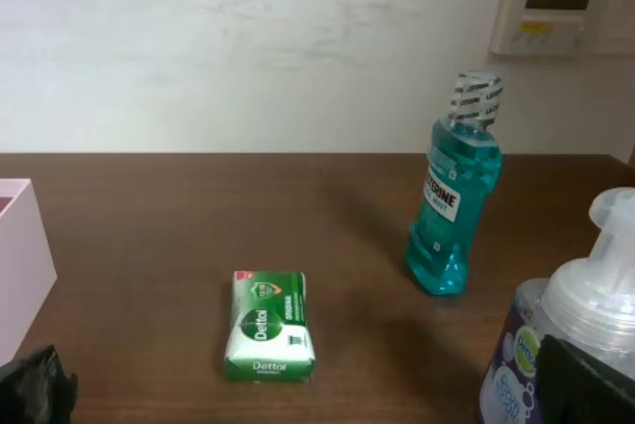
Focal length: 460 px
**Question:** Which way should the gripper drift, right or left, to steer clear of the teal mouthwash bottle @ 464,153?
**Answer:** Left.

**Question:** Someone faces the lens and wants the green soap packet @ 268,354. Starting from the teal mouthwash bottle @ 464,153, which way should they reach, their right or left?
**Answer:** Right.

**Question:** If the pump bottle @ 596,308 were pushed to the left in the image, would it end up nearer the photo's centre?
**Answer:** Yes.

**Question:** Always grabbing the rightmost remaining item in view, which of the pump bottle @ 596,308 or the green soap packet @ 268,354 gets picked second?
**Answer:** The green soap packet.

